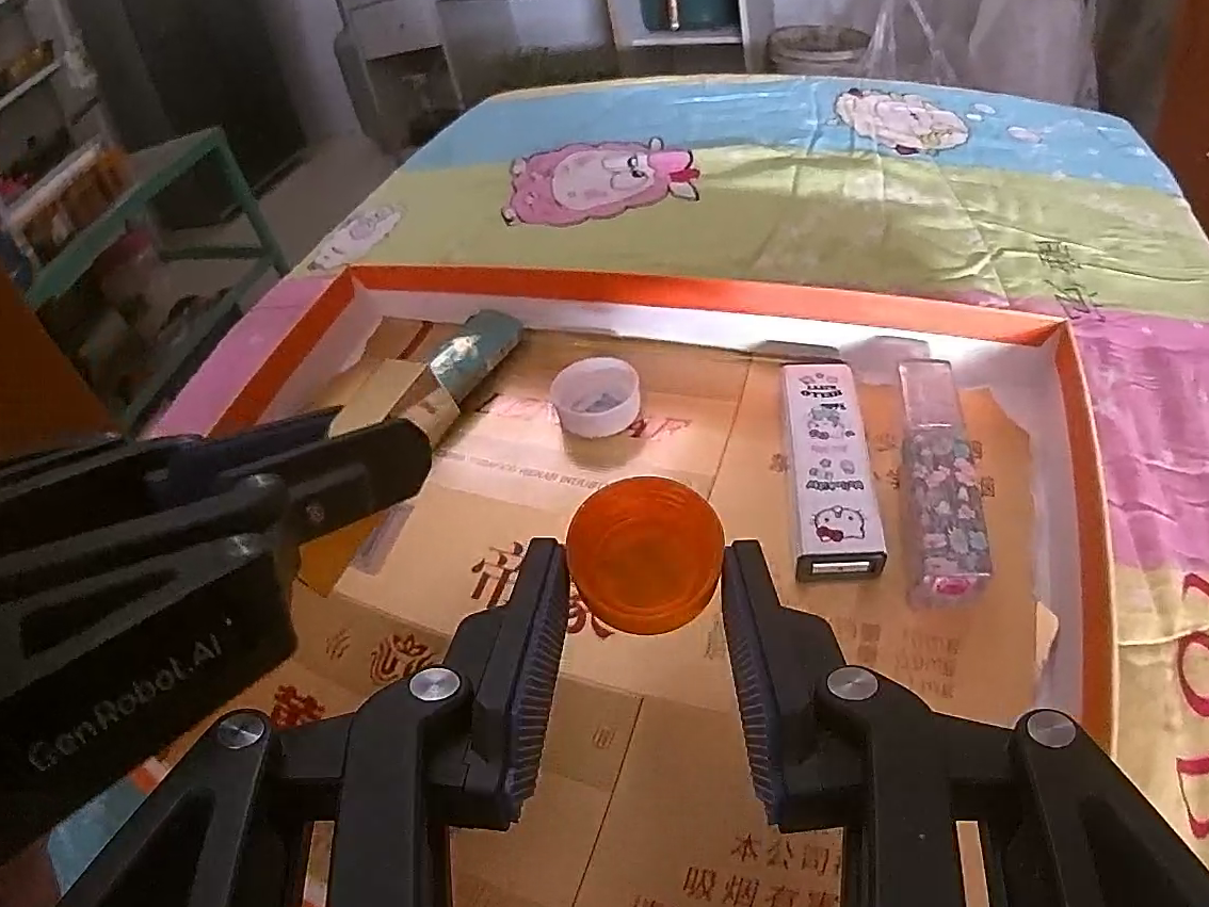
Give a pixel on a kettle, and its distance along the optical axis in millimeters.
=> I don't see any kettle in this image.
Give the pixel coordinates of the white cartoon-print box.
=> 831,474
Does the photo show a round orange cap?
=> Yes
